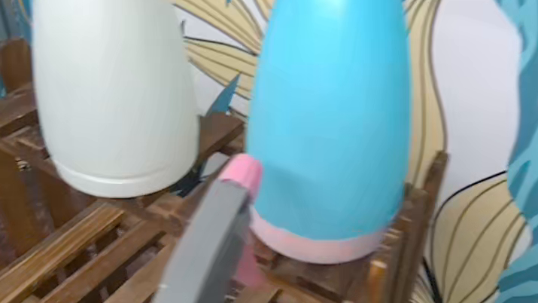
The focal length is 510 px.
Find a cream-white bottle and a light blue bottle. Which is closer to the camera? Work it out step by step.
Cream-white bottle: at (111, 64), depth ≈ 24.0 cm
Light blue bottle: at (332, 80), depth ≈ 20.5 cm
Comparison: 20.5 < 24.0
Closer to the camera: light blue bottle
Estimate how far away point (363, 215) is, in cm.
23.7
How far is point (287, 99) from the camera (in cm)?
21.4
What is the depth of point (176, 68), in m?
0.264
